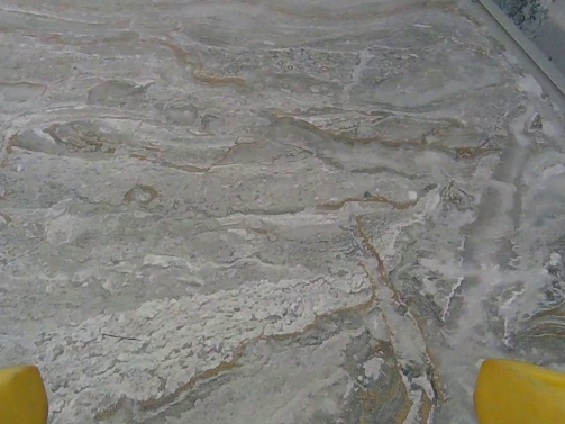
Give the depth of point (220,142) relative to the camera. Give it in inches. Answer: 8.6 inches
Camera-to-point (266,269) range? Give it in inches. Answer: 6.9 inches
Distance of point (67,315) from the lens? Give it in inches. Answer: 6.2 inches
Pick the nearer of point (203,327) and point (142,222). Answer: Point (203,327)
